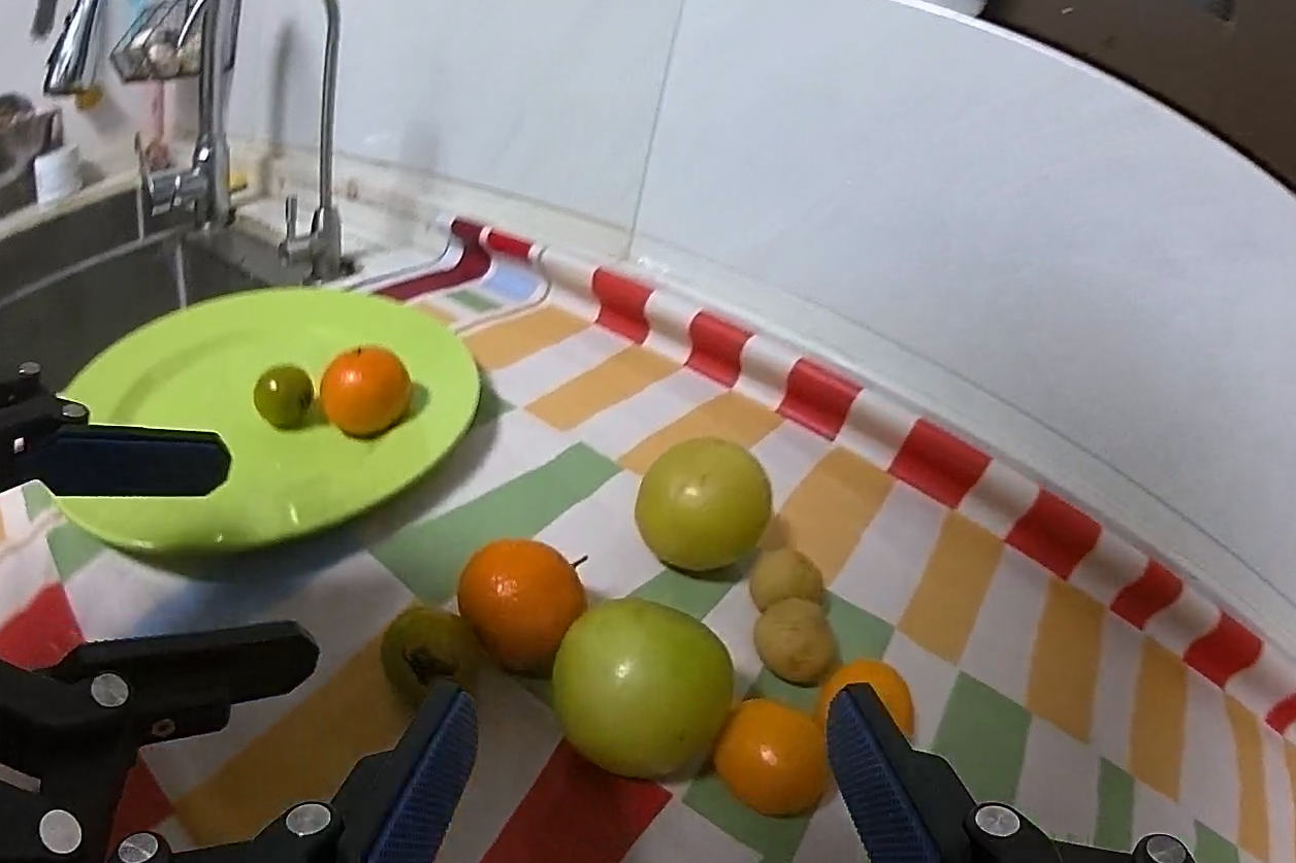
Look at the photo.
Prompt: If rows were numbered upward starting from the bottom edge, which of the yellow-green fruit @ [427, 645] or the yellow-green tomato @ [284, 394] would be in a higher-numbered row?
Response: the yellow-green tomato

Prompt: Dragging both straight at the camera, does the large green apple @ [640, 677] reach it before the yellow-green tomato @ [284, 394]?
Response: yes

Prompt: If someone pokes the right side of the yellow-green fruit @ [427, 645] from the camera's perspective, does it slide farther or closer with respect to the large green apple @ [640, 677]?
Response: farther

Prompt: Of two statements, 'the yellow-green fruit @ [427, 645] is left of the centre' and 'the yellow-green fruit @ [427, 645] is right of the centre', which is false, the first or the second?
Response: the second

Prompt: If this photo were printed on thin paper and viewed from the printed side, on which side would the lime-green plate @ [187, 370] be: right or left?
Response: left

